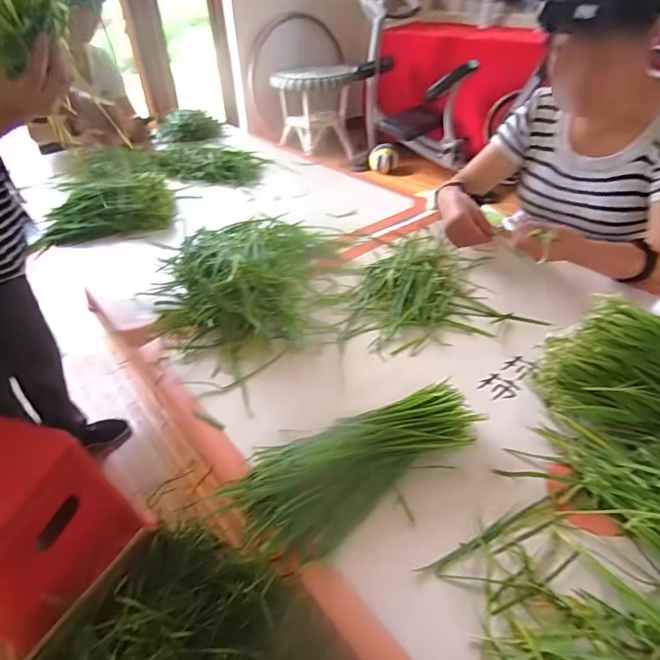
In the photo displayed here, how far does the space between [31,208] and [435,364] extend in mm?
1744

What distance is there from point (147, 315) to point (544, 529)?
67.0 centimetres

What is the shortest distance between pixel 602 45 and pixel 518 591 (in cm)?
90.4

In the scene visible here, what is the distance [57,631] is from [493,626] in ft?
2.483

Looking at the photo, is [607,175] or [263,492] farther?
[607,175]

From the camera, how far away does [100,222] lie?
3.451 ft

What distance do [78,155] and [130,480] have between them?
100.4 cm

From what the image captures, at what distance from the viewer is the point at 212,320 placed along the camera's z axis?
28.24 inches

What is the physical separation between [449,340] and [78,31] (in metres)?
1.695

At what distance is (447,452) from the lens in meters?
0.537

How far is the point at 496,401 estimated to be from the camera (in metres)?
0.628

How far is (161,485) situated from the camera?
132.2 centimetres

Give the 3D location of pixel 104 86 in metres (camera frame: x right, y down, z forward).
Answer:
(-0.852, -0.917, 1.681)

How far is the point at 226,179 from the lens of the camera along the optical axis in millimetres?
1272

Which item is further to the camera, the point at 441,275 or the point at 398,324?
the point at 441,275

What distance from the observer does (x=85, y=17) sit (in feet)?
4.965

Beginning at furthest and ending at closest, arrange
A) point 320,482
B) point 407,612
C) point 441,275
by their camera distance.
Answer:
point 441,275 → point 320,482 → point 407,612

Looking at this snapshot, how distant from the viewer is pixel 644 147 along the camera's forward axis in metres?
0.887

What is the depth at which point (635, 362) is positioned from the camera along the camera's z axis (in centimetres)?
56.8

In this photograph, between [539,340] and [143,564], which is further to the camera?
[143,564]

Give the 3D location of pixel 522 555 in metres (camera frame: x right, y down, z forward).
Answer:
(0.192, 0.228, 0.454)

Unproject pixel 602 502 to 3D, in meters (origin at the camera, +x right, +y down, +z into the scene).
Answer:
(0.295, 0.190, 0.499)

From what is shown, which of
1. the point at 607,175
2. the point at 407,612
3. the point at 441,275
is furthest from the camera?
the point at 607,175
